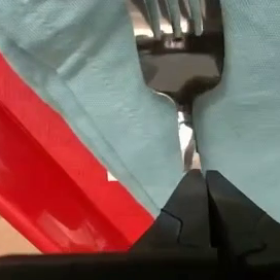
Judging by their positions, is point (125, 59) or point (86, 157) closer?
point (125, 59)

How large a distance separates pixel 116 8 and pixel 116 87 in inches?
1.08

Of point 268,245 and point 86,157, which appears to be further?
point 86,157

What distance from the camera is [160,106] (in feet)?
0.398

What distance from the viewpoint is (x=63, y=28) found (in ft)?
0.361

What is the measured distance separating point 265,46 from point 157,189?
2.81 inches

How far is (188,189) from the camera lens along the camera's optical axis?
89 millimetres

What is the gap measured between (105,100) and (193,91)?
3.3 cm

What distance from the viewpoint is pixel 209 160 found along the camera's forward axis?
0.131 meters

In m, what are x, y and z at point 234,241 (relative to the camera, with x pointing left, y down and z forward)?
(-0.019, 0.021, 0.067)

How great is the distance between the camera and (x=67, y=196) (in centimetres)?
14.9

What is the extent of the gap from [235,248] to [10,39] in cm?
9.4

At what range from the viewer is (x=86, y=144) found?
133 mm

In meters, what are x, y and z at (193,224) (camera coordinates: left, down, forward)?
(-0.011, 0.018, 0.069)

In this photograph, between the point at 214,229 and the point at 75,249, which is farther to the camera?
the point at 75,249

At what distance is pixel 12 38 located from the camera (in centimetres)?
11.2

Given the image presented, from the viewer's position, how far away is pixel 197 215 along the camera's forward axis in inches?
2.88
